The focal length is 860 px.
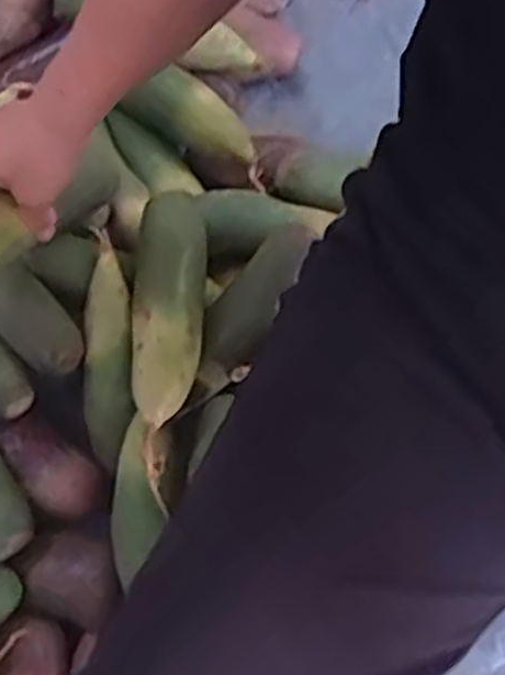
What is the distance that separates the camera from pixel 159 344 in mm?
641

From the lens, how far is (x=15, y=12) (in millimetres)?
888

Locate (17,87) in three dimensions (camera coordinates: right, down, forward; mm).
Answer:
(-226, -234, 822)

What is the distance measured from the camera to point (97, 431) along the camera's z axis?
70.8 centimetres

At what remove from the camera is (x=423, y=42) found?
1.415 ft

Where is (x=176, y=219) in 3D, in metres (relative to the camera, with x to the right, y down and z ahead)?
(-0.064, -0.094, 0.709)

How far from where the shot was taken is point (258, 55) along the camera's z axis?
90.7cm

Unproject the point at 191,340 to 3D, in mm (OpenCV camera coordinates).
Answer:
(-49, 4, 672)

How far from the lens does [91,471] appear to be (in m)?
0.710

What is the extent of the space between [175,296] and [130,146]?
0.202 meters

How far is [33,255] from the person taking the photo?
71.5 centimetres

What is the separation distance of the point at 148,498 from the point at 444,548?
31.4 centimetres

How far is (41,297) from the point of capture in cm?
72.6

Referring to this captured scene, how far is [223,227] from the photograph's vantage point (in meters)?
0.743
